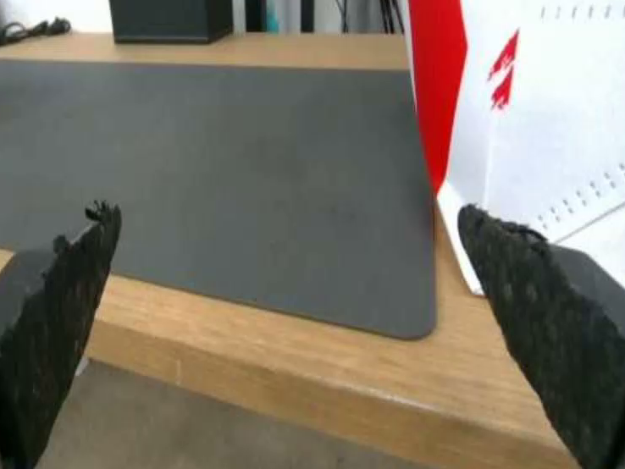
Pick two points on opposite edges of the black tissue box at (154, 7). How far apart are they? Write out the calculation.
Real span ~ 22.9 cm
Edge pixels: (110, 10), (231, 2)
Span in pixels = sqrt((231 - 110)**2 + (10 - 2)**2) = 121 px
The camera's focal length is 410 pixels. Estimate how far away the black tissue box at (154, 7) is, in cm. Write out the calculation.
Depth = focal length * real span / span in pixels = 410 * 22.9 / 121 = 77.6 cm
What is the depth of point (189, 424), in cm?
124.8
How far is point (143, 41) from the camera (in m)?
0.777
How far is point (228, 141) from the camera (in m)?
0.359
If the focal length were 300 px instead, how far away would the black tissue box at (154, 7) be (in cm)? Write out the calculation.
Depth = focal length * real span / span in pixels = 300 * 22.9 / 121 = 56.8 cm
